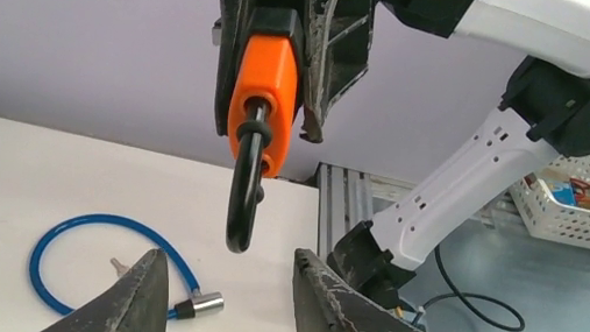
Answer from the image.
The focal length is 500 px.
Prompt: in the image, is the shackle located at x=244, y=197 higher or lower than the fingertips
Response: higher

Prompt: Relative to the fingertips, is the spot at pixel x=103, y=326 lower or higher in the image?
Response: lower

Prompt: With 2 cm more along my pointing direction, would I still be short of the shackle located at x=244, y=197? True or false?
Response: false

